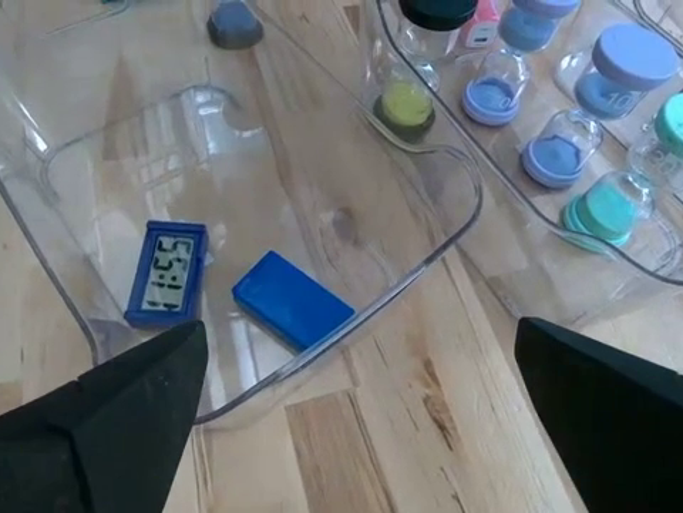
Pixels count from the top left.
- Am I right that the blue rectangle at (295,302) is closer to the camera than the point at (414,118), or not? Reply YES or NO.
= YES
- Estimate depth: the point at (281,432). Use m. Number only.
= 0.241
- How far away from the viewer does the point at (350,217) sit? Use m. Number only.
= 0.309
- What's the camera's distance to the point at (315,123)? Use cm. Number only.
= 34.4
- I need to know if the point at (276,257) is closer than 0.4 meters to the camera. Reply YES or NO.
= YES
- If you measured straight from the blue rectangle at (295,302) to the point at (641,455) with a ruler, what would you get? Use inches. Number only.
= 7.7
